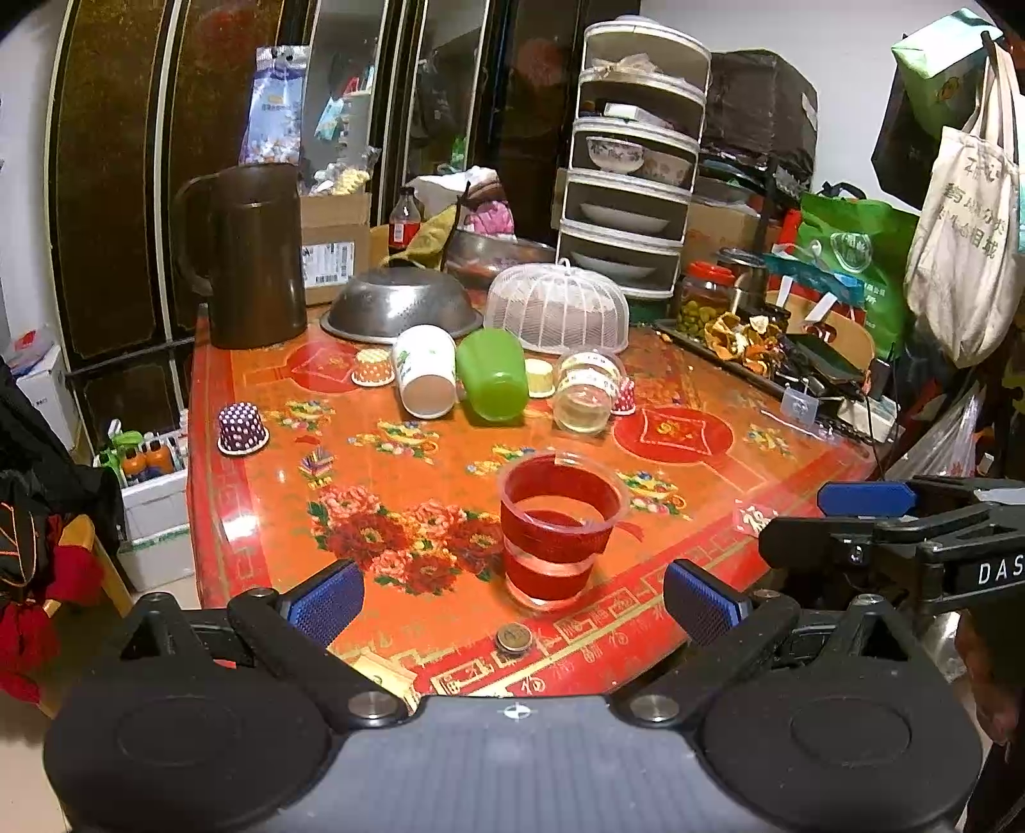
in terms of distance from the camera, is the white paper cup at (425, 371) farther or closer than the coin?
Farther.
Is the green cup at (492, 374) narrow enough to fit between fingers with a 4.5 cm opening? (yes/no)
No.
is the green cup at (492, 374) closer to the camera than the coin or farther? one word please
Farther.
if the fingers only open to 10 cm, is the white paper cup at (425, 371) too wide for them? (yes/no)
No.
